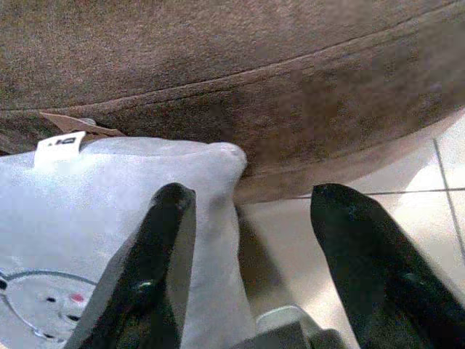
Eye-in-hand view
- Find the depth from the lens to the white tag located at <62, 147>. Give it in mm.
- Maybe 161 millimetres.
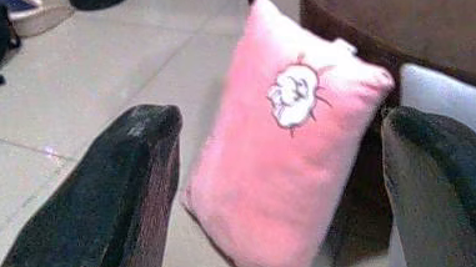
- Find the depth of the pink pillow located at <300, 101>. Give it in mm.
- Maybe 620 millimetres.
